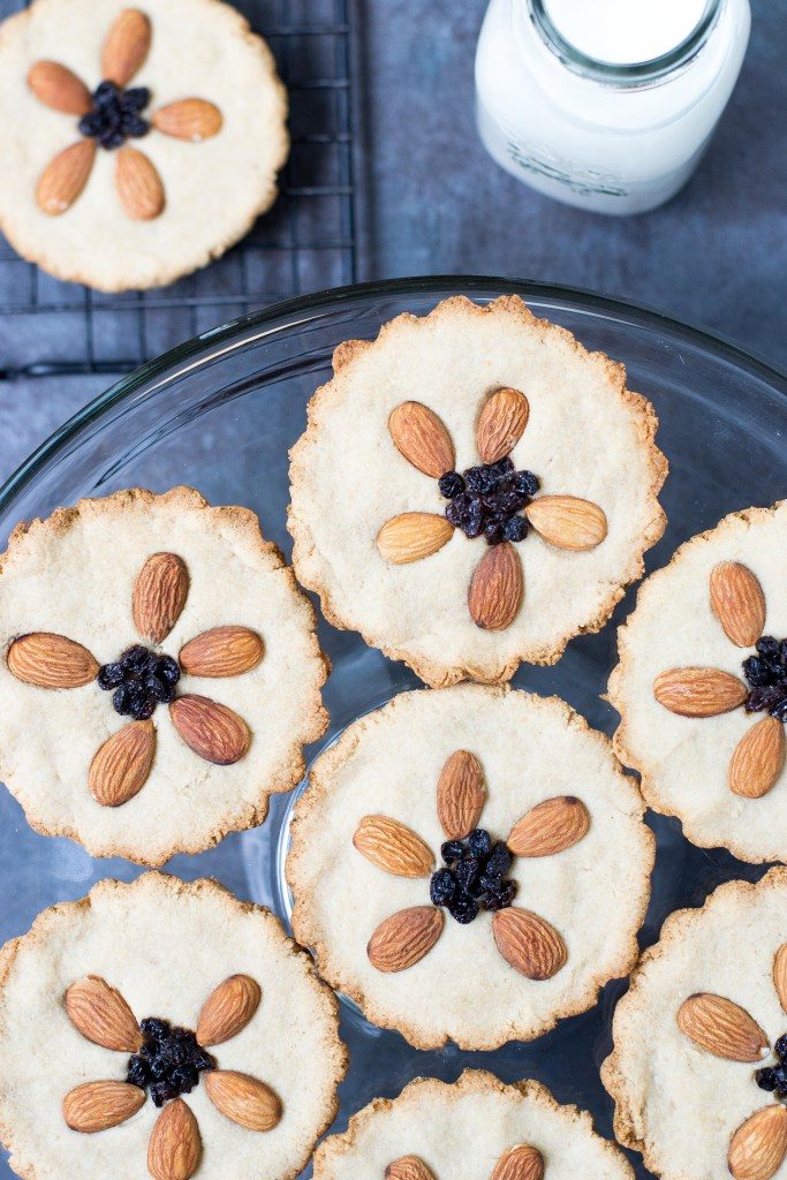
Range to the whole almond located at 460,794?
460 millimeters
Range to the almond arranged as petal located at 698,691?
457 millimeters
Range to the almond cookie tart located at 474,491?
463 millimeters
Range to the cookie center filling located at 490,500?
462 millimeters
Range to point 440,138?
555 millimeters
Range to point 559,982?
461 millimeters
